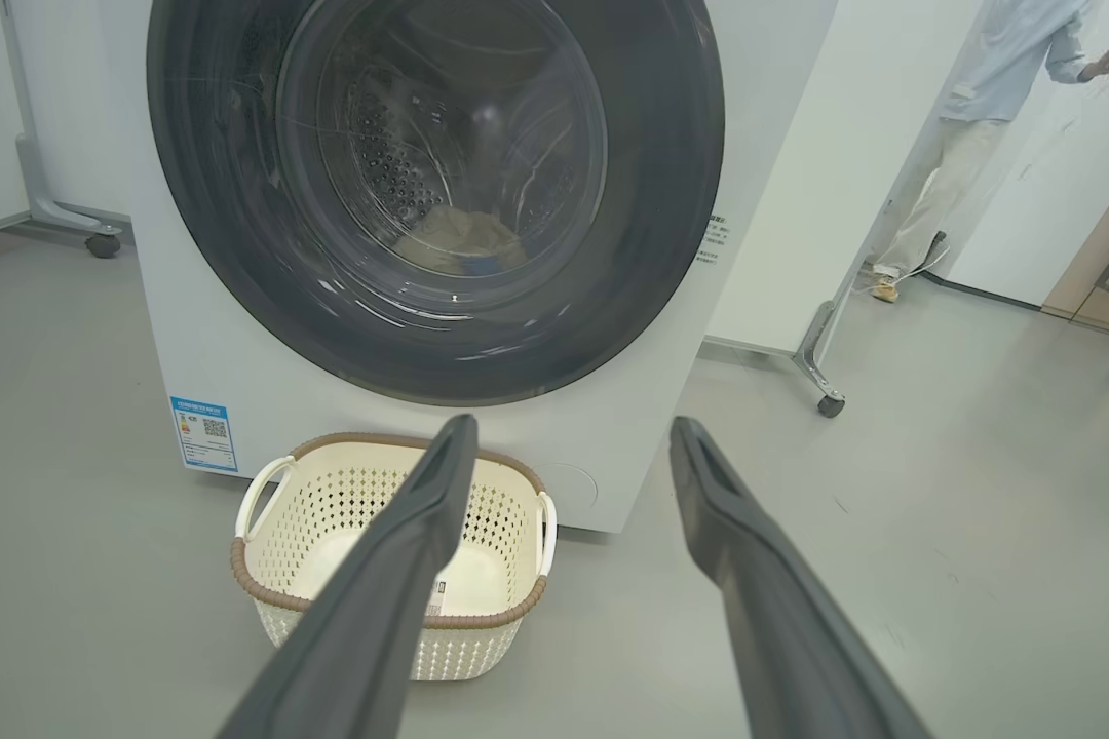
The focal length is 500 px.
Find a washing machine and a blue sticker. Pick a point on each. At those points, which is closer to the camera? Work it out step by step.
Washing machine: at (446, 181), depth ≈ 48.5 cm
Blue sticker: at (199, 417), depth ≈ 56.1 cm
Depths: 48.5 < 56.1
Answer: washing machine
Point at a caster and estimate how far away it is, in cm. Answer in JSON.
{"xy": [104, 244], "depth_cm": 103.5}
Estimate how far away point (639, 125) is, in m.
0.405
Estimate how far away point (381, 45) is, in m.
0.419
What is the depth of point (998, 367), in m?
1.867
